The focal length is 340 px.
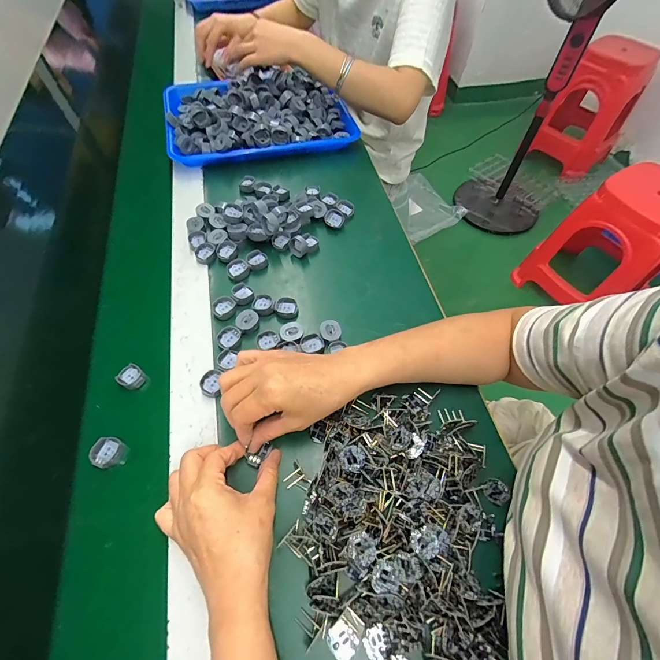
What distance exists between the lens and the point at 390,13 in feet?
1.974

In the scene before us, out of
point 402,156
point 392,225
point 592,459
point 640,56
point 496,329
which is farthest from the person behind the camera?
point 640,56

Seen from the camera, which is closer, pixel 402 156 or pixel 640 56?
pixel 402 156

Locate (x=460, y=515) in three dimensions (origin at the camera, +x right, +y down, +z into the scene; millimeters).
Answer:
(119, 168, 311)

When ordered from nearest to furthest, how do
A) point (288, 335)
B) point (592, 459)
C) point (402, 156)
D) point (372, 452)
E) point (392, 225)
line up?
1. point (592, 459)
2. point (372, 452)
3. point (288, 335)
4. point (392, 225)
5. point (402, 156)

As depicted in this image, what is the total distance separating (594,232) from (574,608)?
4.819 ft

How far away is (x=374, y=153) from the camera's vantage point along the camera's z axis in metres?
0.848

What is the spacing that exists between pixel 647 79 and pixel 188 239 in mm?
2078

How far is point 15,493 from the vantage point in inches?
29.22

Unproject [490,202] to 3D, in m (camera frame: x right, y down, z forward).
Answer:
(0.743, -0.590, 1.591)

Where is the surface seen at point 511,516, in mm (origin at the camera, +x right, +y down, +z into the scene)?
(163, 167, 307)

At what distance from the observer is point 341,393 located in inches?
12.54

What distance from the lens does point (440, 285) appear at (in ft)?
4.750

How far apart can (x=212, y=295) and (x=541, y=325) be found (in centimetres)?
38.3

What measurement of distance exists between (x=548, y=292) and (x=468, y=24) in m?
1.180

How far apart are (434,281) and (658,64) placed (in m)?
1.359

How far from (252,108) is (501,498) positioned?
68.1 centimetres

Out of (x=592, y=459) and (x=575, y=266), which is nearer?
(x=592, y=459)

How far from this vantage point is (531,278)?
1345 millimetres

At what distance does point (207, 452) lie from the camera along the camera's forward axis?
1.077ft

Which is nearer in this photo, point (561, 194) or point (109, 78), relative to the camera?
point (109, 78)

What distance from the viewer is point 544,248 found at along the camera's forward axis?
1.243m

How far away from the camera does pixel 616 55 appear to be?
1523 mm
